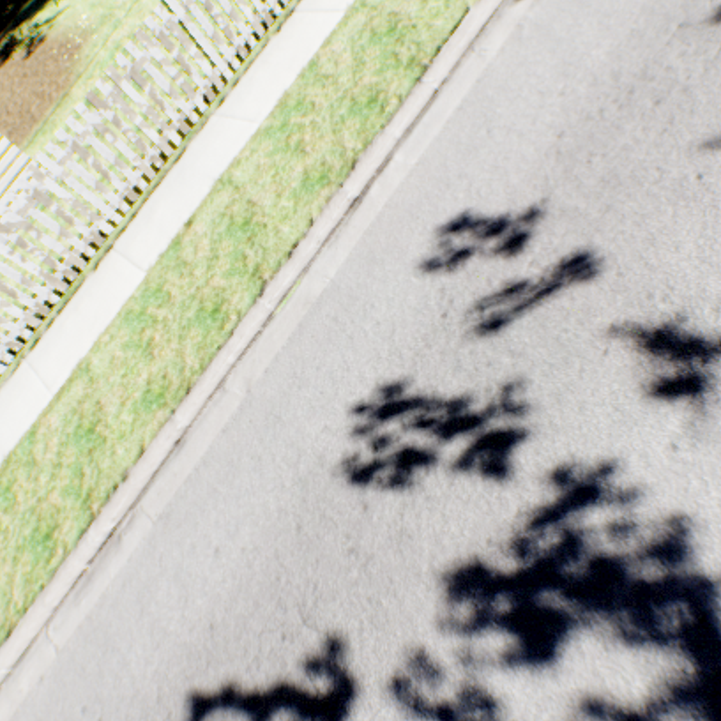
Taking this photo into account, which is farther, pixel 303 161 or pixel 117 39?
pixel 117 39

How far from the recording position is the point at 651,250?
3.78 m

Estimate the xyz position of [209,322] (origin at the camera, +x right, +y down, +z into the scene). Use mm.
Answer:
(-1499, -369, 5489)

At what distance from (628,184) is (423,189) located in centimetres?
167

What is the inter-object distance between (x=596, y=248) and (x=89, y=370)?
5.19 metres

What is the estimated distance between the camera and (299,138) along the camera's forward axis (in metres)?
6.18

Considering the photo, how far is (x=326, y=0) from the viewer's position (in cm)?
734

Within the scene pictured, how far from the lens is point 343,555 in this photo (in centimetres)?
381

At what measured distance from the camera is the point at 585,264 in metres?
3.96

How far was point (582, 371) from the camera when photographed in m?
3.63

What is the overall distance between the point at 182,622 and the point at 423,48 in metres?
5.75

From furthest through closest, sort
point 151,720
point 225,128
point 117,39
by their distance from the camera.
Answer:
point 117,39, point 225,128, point 151,720

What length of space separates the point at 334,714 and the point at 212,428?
98.5 inches

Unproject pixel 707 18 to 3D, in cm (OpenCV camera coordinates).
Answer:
(258, -256, 442)

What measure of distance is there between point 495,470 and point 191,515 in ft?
8.37

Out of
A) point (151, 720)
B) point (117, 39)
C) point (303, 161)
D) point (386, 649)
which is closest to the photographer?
point (386, 649)

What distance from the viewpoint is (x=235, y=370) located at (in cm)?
518

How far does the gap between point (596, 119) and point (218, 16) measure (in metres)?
5.35

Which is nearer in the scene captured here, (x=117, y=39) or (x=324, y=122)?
(x=324, y=122)

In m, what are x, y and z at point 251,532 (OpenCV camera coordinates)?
(-0.84, 1.32, 4.25)

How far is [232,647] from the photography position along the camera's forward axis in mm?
3890

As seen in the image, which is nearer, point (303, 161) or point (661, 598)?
point (661, 598)

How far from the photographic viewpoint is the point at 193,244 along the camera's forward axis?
20.5 feet
